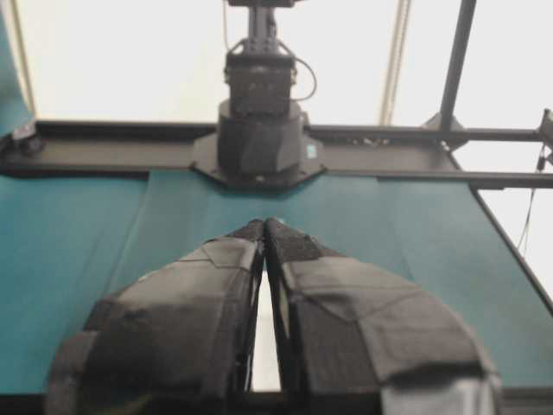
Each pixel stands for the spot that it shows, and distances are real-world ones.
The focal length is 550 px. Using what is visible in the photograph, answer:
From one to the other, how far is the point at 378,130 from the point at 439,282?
0.39 meters

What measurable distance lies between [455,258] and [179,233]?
12.76 inches

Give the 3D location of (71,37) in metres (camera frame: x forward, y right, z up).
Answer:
(1.338, -0.476, 0.406)

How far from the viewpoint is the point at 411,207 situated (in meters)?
0.73

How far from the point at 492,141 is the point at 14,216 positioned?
74.9cm

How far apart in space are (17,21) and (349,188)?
1009 millimetres

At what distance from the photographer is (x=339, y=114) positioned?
4.560 feet

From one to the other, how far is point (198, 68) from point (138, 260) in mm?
853

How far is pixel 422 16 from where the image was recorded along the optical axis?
1.27 m

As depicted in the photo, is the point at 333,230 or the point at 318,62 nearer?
the point at 333,230

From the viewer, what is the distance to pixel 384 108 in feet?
4.51

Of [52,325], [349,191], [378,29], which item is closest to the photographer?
[52,325]

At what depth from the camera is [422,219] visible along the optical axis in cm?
70.4

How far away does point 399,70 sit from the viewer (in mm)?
1324

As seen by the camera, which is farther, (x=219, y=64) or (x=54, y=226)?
(x=219, y=64)

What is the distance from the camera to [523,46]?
4.259 ft

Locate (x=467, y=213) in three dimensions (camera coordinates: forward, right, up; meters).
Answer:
(0.723, 0.266, -0.012)

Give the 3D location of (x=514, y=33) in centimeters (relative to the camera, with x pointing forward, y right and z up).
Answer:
(128.5, 58.4, 40.1)

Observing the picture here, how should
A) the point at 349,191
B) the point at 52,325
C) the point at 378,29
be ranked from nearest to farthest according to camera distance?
the point at 52,325 → the point at 349,191 → the point at 378,29

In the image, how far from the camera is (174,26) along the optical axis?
4.280 ft

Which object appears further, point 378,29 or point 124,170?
point 378,29

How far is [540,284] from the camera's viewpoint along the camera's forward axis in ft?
1.97

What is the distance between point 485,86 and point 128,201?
3.261 ft
